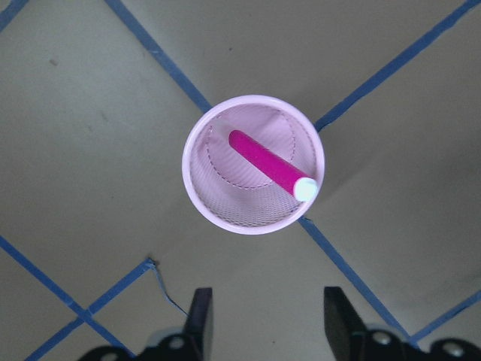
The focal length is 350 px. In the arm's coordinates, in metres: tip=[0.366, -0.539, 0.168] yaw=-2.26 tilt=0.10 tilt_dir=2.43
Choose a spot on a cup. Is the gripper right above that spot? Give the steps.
Cup: pixel (226, 214)
Going straight down, the gripper lands at: (255, 203)
Error right in the picture ~ -0.023 m
Error up in the picture ~ 0.015 m (as if seen from straight overhead; perspective puts the point's pixel below the landing spot)
Picture right, in the arm's axes = (cos(yaw), sin(yaw)) = (cos(-2.26), sin(-2.26)) = (-0.636, -0.772)
Picture up, in the arm's axes = (-sin(yaw), cos(yaw)) = (0.772, -0.636)
Move = error right * picture right + error up * picture up = -0.023 * (-0.636, -0.772) + 0.015 * (0.772, -0.636) = (0.026, 0.008) m
Target = tip + move = (0.366, -0.539) + (0.026, 0.008) = (0.392, -0.531) m
Distance to move = sqrt(0.026**2 + 0.008**2) = 0.027 m
Lined up (within 0.02 m)? 0.027 >= 0.02, so no
